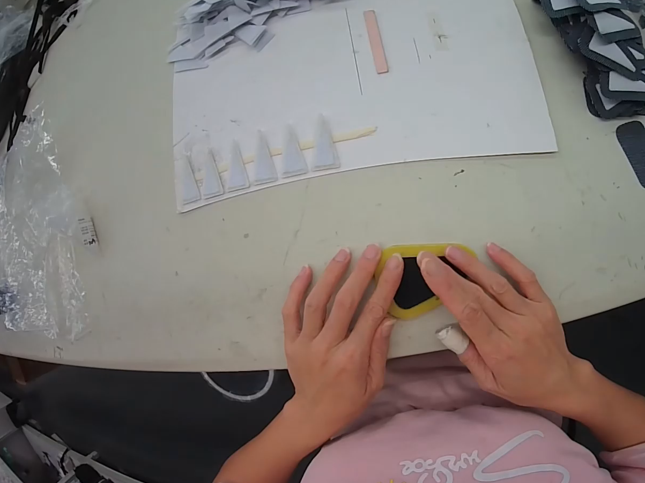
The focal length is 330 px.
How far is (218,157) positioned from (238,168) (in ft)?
0.089

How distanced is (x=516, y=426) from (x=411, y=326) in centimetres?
12.8

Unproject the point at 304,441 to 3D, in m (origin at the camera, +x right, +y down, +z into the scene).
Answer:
(-0.024, 0.191, 0.275)

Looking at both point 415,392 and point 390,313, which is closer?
point 390,313

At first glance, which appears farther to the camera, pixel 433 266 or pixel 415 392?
pixel 415 392

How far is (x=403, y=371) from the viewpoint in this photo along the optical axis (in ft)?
1.165

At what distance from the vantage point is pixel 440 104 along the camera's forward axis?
0.248 m

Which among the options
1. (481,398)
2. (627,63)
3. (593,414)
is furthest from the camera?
(481,398)

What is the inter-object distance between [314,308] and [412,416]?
13.6cm

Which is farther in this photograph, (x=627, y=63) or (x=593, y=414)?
(x=593, y=414)

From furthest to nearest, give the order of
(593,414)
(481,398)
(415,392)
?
(415,392), (481,398), (593,414)

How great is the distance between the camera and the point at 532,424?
19.5cm

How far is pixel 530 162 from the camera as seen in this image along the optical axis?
23.2 cm

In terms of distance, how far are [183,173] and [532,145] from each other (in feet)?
1.087

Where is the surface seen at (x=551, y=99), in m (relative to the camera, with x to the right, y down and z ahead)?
(0.196, -0.130, 0.219)

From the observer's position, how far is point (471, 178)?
0.815 feet

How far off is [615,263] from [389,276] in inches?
8.59

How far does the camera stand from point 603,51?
16.4cm

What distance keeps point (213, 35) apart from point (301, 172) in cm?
18.9

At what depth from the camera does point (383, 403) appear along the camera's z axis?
0.343 metres

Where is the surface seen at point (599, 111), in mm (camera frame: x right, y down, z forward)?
(243, -124, 201)

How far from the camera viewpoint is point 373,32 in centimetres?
25.9

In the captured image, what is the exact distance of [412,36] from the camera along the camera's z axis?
0.250m
